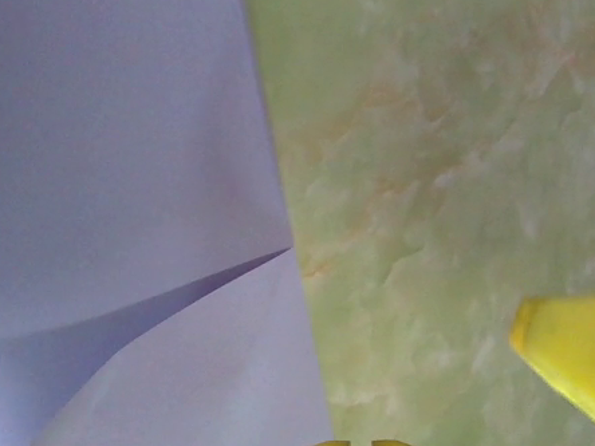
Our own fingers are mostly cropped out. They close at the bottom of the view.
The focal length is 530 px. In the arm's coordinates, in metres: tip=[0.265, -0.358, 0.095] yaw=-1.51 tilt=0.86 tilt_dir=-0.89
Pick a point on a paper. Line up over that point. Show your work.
Paper: at (103, 188)
Going straight down, the gripper lands at: (174, 356)
Offset right in the picture ≈ -0.019 m
Offset up in the picture ≈ 0.048 m
Picture right, in the arm's axes = (cos(yaw), sin(yaw)) = (cos(-1.51), sin(-1.51)) = (0.061, -0.998)
Picture up, in the arm's axes = (-sin(yaw), cos(yaw)) = (0.998, 0.061)
Move = offset right * picture right + offset up * picture up = -0.019 * (0.061, -0.998) + 0.048 * (0.998, 0.061) = (0.047, 0.022) m
New position = tip + move = (0.265, -0.358) + (0.047, 0.022) = (0.312, -0.336) m
Length of the move = sqrt(0.047^2 + 0.022^2) = 0.052 m
Lined up before the move (within 0.02 m)? 0.052 >= 0.02, so no
